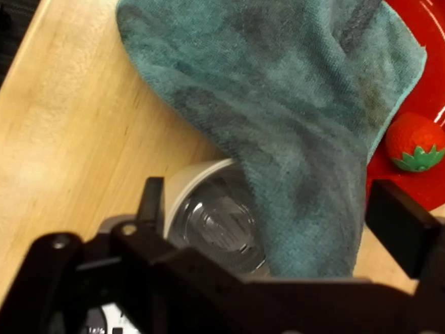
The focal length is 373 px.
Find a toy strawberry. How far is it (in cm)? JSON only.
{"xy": [417, 141], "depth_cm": 29.4}
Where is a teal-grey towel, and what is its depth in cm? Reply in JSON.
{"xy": [260, 70], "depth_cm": 28.3}
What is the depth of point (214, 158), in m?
0.308
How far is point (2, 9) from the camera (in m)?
1.162
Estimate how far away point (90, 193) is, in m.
0.291
